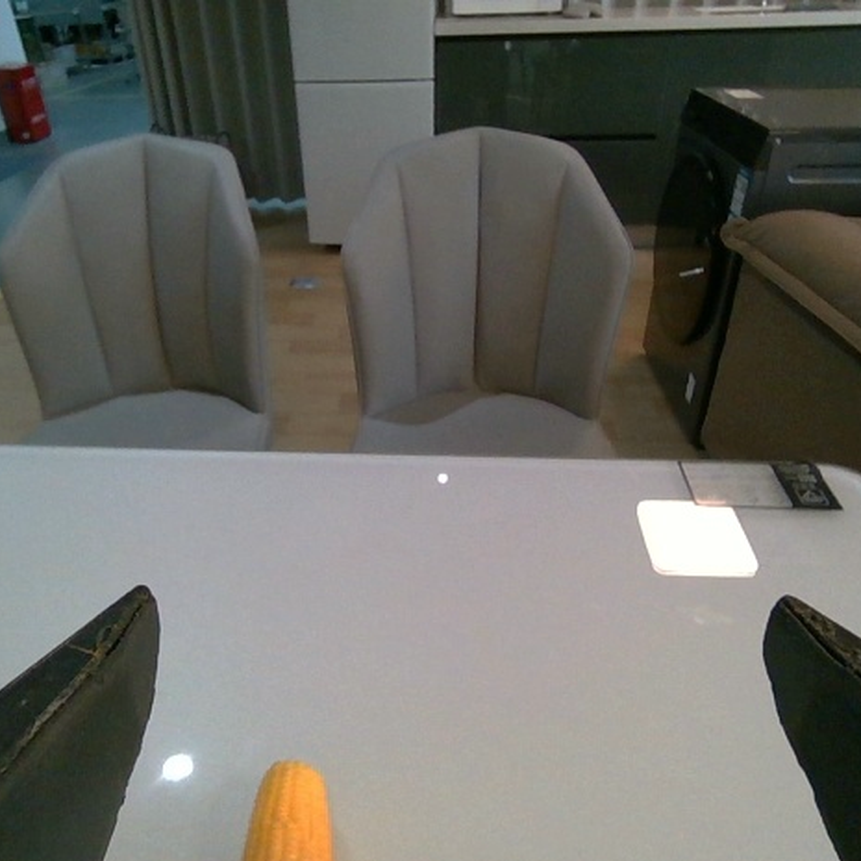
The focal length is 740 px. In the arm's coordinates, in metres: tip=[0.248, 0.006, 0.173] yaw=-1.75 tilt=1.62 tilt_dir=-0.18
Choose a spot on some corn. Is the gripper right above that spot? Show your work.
Corn: pixel (291, 843)
Spot straight below the gripper: below the picture
Gap right in the picture ≈ -0.073 m
Gap up in the picture ≈ 0.161 m
Picture right, in the arm's axes = (cos(yaw), sin(yaw)) = (cos(-1.75), sin(-1.75)) = (-0.178, -0.984)
Picture up, in the arm's axes = (-sin(yaw), cos(yaw)) = (0.984, -0.178)
Move = gap right × picture right + gap up × picture up = -0.073 × (-0.178, -0.984) + 0.161 × (0.984, -0.178) = (0.171, 0.043) m
Target = tip + move = (0.248, 0.006) + (0.171, 0.043) = (0.419, 0.049) m
Distance to move = √(0.171² + 0.043²) = 0.176 m
Lined up (within 0.02 m)? 0.176 ≥ 0.02, so no
